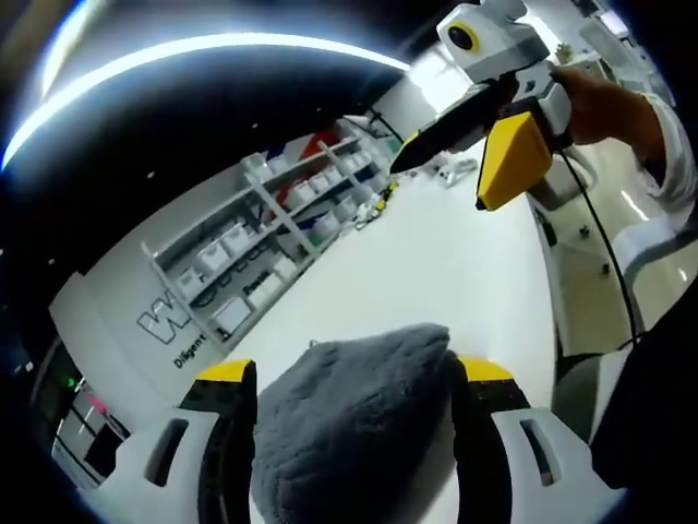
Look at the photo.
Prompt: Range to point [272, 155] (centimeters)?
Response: 347.6cm

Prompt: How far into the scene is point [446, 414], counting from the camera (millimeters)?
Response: 128mm

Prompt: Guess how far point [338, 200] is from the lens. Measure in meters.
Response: 3.933m

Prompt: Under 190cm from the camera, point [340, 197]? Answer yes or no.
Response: no

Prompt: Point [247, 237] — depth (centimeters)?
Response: 227.5cm

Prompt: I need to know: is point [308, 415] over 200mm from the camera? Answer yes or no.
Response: no

